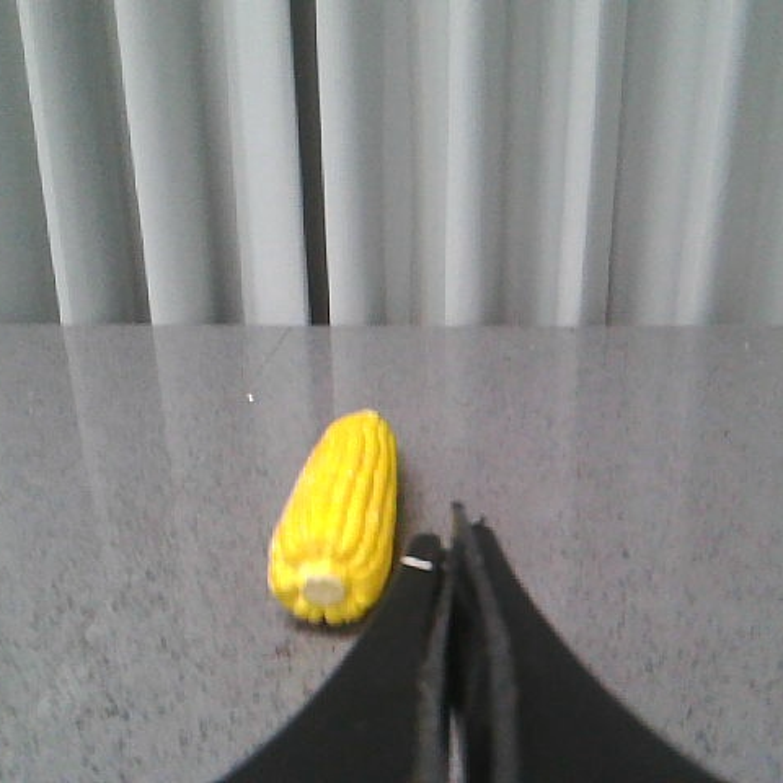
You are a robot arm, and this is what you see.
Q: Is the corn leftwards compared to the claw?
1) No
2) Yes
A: 2
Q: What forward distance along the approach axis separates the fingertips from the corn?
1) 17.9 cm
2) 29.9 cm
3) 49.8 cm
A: 1
